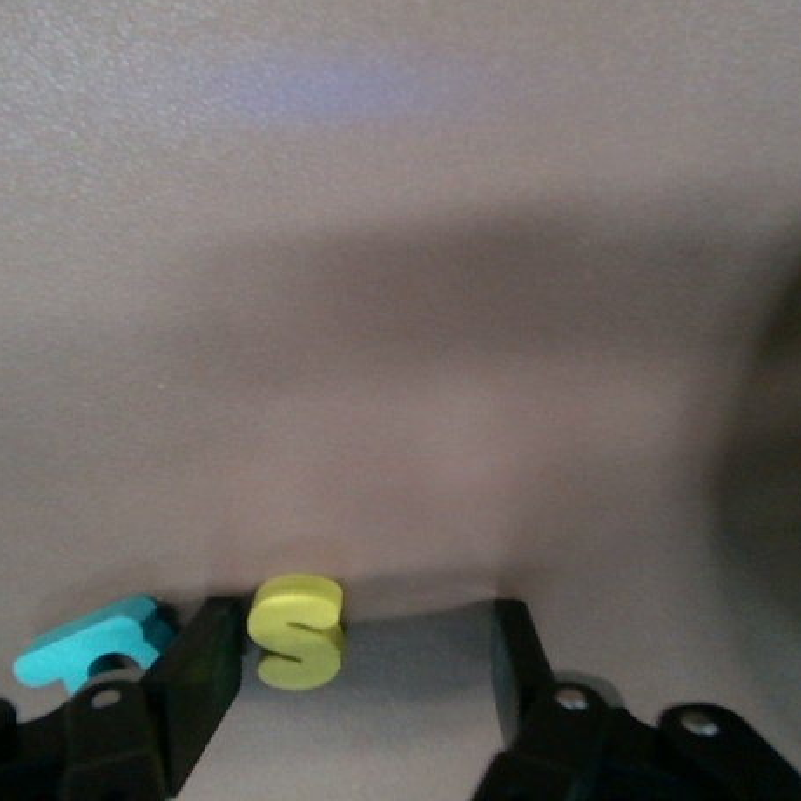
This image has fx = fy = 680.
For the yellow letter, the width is 20 mm.
